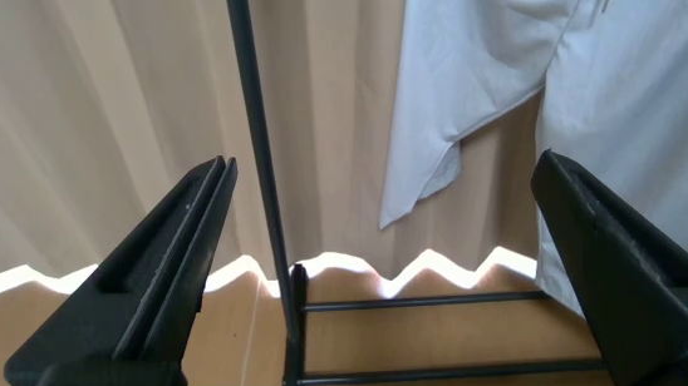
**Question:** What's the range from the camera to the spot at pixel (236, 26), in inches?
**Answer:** 17.6 in

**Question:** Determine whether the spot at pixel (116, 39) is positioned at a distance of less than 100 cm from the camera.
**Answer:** yep

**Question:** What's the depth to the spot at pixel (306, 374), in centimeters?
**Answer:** 80.9 cm

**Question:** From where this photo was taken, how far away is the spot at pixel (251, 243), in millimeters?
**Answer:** 935 mm

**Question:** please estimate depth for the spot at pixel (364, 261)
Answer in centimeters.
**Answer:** 97.0 cm

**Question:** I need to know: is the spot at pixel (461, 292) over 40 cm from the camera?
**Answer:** yep

